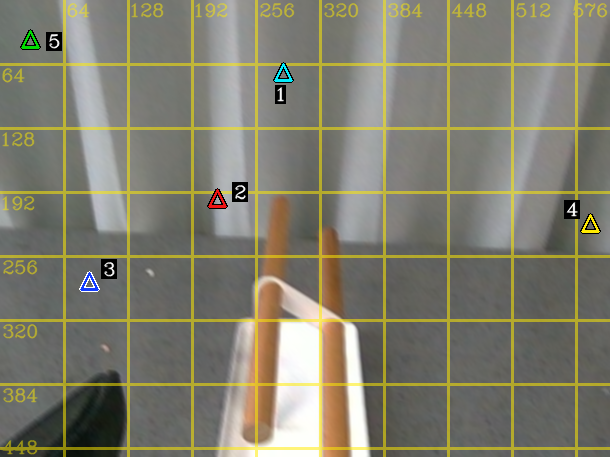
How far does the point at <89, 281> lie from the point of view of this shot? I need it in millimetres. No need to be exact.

637

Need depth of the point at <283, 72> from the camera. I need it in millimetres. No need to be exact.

644

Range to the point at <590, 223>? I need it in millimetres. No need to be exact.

737

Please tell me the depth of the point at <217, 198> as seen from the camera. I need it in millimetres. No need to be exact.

728

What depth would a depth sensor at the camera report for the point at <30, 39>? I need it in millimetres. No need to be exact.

663

